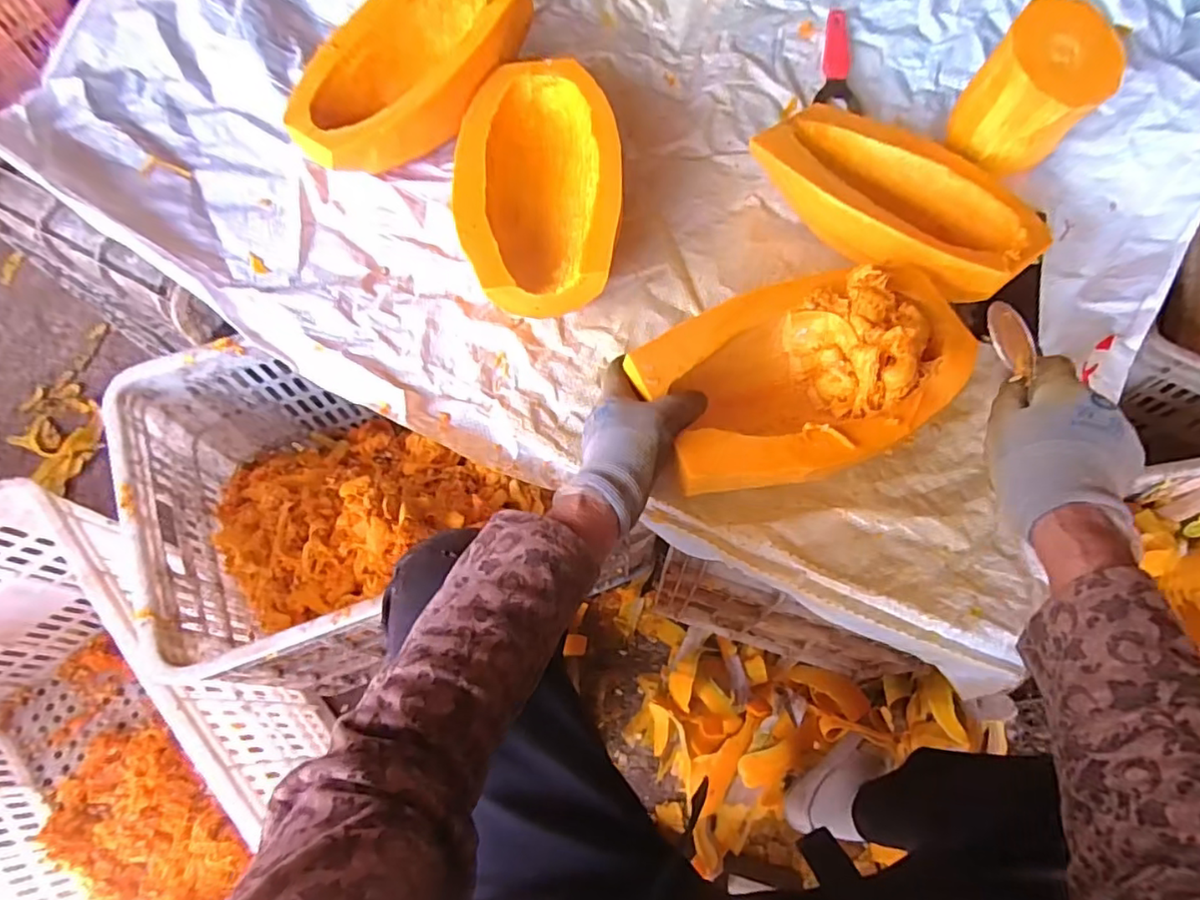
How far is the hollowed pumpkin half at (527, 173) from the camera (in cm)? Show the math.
Edge pixels: (536, 59), (536, 319)
Real span ≈ 24.4 cm
Span in the image = 319 − 59 = 260 px
Focal length ≈ 590 px
Distance from the camera = focal length × real span ÷ span in the image = 590 × 24.4 ÷ 260 = 55.4 cm
